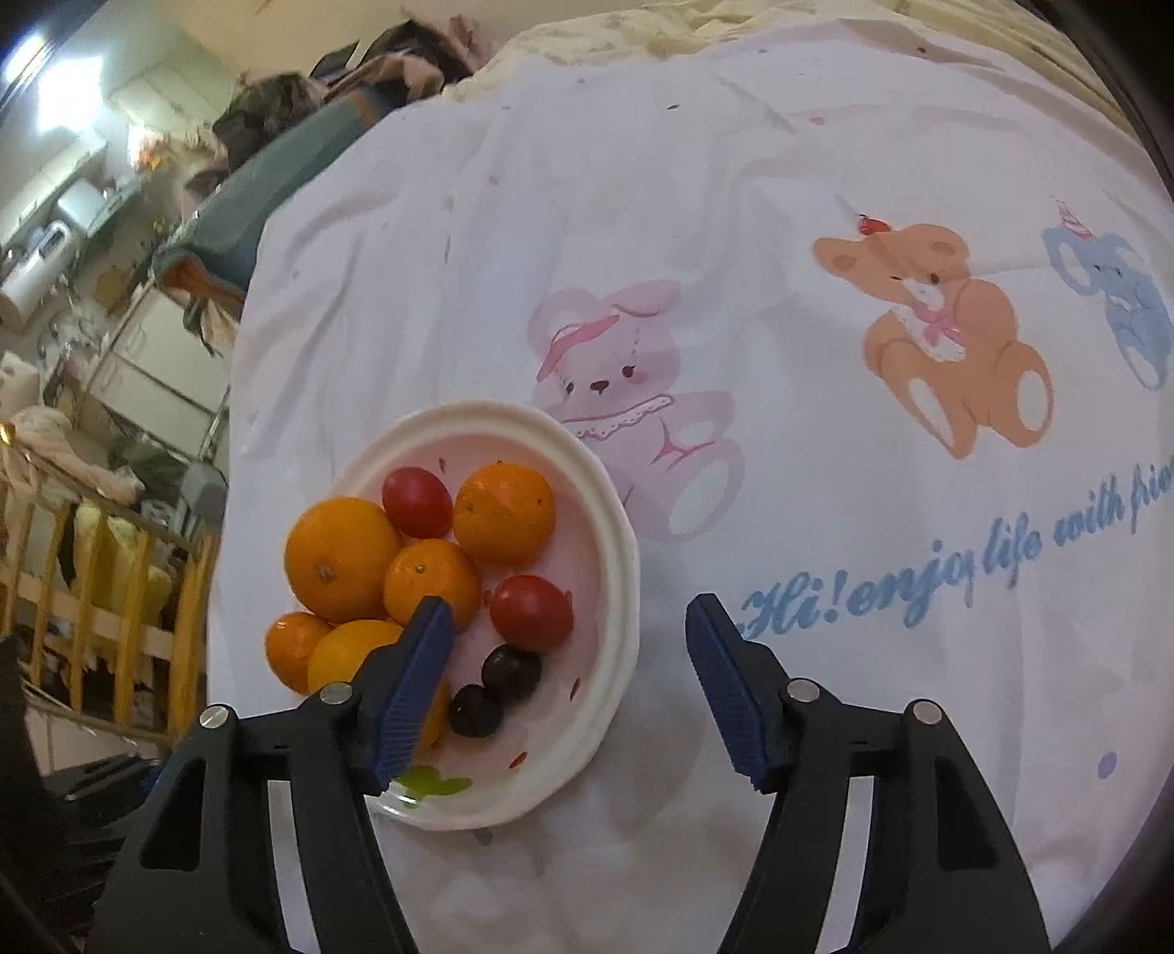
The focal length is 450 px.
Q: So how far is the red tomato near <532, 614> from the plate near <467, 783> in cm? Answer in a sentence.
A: The Euclidean distance from the red tomato near <532, 614> to the plate near <467, 783> measures 7.8cm.
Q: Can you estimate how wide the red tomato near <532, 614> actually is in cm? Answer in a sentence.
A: The width across the red tomato near <532, 614> works out to 3.3cm.
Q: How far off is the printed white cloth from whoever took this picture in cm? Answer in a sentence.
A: The image puts the printed white cloth at a depth of 16.2cm.
